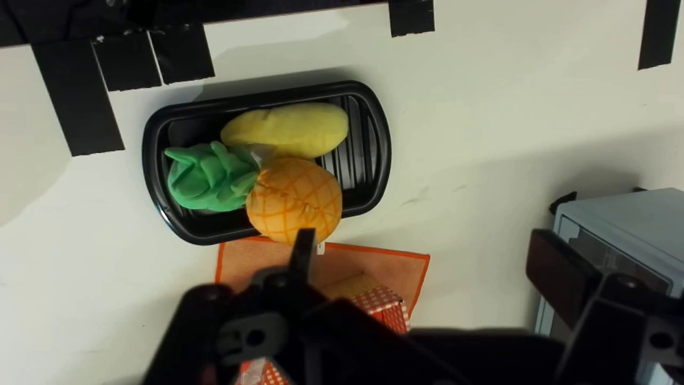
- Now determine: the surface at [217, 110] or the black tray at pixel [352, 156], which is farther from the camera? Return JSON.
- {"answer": "black tray at pixel [352, 156]"}
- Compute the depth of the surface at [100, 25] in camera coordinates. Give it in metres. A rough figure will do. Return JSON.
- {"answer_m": 0.36}
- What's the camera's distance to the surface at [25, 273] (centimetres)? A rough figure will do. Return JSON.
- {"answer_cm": 43}
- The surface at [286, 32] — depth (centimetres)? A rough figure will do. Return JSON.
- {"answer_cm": 40}
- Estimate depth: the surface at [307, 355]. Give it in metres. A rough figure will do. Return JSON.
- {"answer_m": 0.10}
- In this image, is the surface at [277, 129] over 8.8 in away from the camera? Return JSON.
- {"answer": true}
